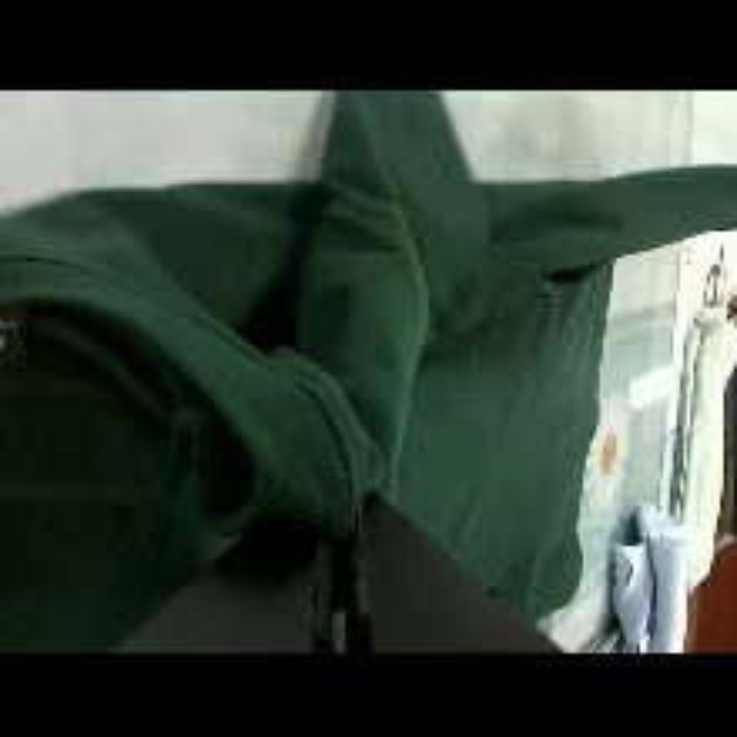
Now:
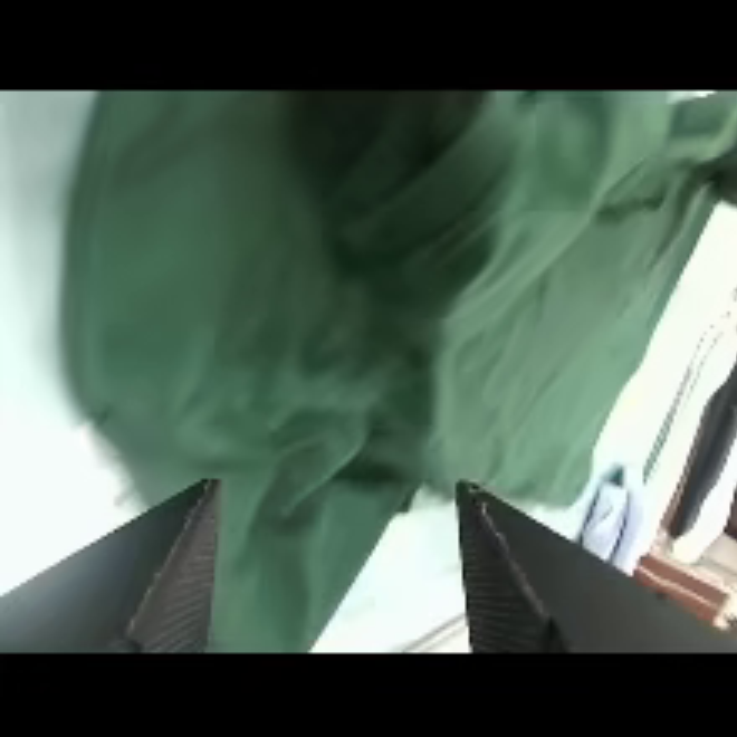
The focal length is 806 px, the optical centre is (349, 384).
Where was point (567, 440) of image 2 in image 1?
[527, 549]
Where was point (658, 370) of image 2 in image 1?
[636, 404]
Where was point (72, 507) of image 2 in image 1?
out of view
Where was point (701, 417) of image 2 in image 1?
[724, 410]
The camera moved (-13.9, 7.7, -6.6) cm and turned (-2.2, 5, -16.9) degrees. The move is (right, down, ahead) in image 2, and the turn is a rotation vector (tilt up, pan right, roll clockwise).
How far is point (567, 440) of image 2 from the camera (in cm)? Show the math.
Match in image 1: (527, 549)
Lens distortion: small
Without the rotation = (527, 549) rotated by (2.2, -5, 16.9) degrees = (405, 549)
Parallax in x = 405 - 567 = -162 px
Pixels from centre = 405 - 349 = 56 px
Depth = (focal length * move right - pixels from centre * move ahead) / parallax = (806 * (-13.9) - 56 * (-6.6)) / (-162) = (-11203.4 - (-369.6)) / (-162) = -10833.8 / (-162) = 66.9 cm
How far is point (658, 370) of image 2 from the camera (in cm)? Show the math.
Match in image 1: (636, 404)
Lens distortion: small
Without the rotation = (636, 404) rotated by (2.2, -5, 16.9) degrees = (546, 443)
Parallax in x = 546 - 658 = -112 px
Pixels from centre = 546 - 349 = 197 px
Depth = (focal length * move right - pixels from centre * move ahead) / parallax = (806 * (-13.9) - 197 * (-6.6)) / (-112) = (-11203.4 - (-1300.2)) / (-112) = -9903.2 / (-112) = 88.4 cm
